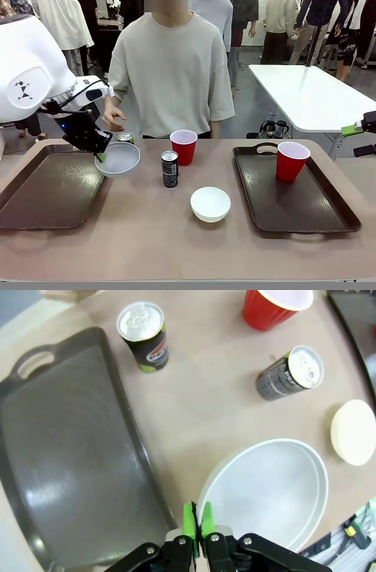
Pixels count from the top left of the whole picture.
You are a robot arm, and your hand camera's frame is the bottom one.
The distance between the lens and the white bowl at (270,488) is 16.1 centimeters.
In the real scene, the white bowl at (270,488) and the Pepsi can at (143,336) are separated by 18.9 centimeters, point to point.
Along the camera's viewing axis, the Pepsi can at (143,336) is 20.3 centimeters out.
